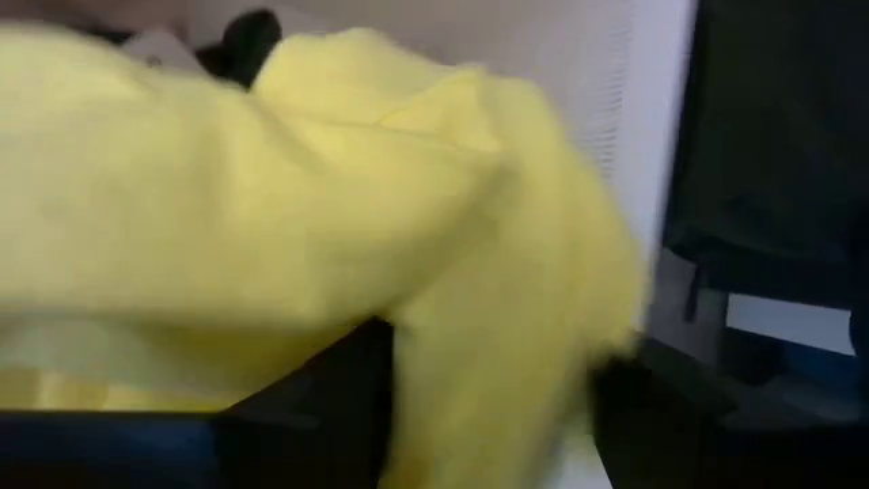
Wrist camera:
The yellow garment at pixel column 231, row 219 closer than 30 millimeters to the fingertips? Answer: No
